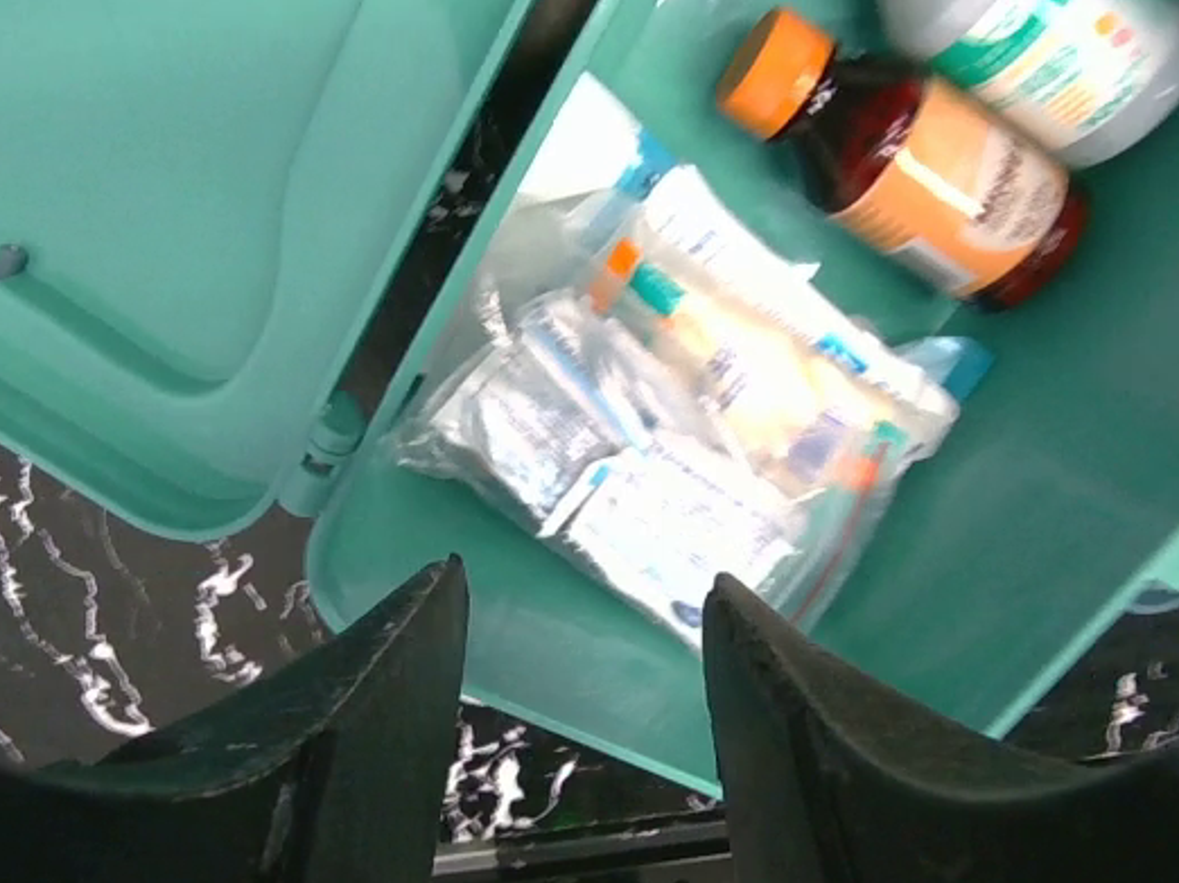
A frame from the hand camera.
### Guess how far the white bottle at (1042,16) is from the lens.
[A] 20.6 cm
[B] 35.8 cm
[A] 20.6 cm

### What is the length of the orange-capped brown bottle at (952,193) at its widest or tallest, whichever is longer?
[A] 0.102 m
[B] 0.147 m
[A] 0.102 m

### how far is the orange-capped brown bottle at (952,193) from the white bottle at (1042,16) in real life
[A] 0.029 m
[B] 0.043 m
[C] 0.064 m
[B] 0.043 m

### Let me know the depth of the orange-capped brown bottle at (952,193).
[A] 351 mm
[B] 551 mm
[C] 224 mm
[C] 224 mm

